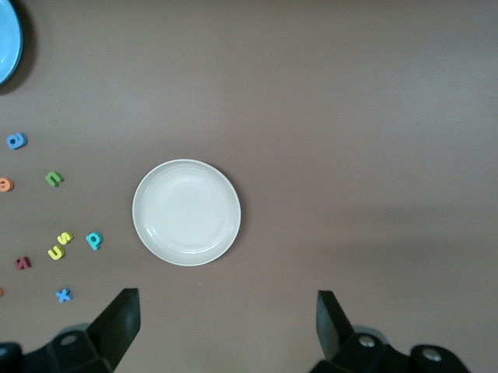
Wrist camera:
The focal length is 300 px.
With respect to the gripper tips, the lateral displacement of the beige plate seen at <187, 212> is 10.5 cm left.
Measured along the approach axis, the fingertips are short of the beige plate seen at <187, 212> by 40.0 cm.
